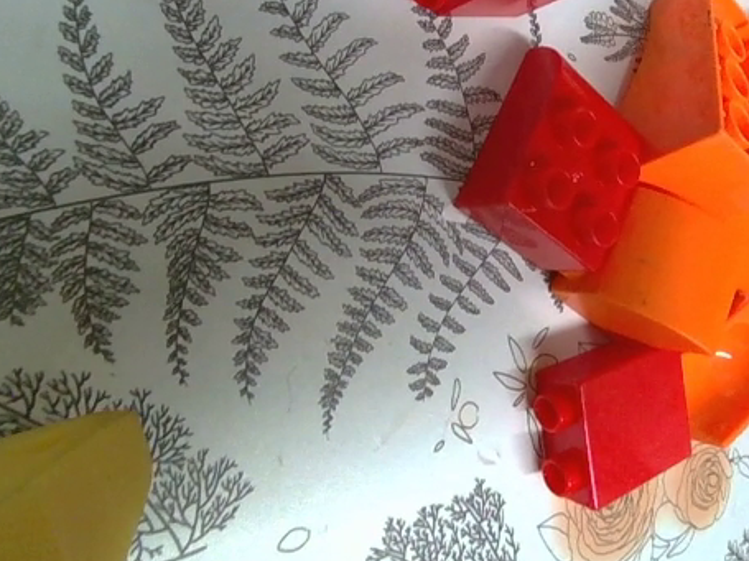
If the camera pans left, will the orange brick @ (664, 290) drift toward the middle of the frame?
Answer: no
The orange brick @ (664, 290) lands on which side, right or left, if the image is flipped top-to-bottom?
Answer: right
